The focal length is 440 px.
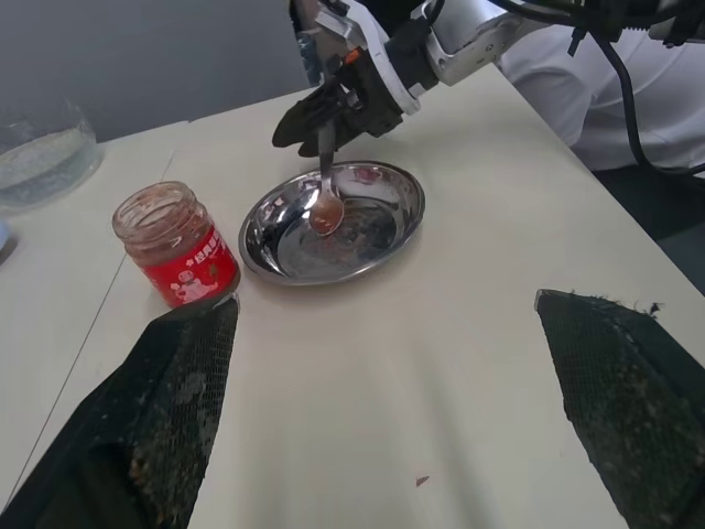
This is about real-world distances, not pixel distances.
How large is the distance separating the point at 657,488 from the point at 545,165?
32.0 centimetres

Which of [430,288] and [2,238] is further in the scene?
[2,238]

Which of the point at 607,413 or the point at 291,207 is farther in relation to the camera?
the point at 291,207

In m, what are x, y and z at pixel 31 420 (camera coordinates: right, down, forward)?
(-0.205, 0.098, 0.273)

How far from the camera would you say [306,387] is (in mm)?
243

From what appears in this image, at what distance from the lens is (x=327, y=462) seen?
0.686 feet

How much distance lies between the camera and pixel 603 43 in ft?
0.963

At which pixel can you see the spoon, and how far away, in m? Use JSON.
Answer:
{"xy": [327, 198], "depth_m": 0.347}

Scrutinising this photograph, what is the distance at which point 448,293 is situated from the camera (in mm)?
268

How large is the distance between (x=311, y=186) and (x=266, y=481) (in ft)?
0.741

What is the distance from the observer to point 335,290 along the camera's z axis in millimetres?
293

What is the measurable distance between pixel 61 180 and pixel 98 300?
0.832ft

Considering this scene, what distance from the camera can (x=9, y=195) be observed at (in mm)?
493

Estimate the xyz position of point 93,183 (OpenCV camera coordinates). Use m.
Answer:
(-0.319, -0.103, 0.528)

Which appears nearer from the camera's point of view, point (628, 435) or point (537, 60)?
point (628, 435)

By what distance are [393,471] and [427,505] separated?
21 millimetres

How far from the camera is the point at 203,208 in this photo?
28.7 centimetres

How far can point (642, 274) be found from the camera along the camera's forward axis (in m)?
0.248
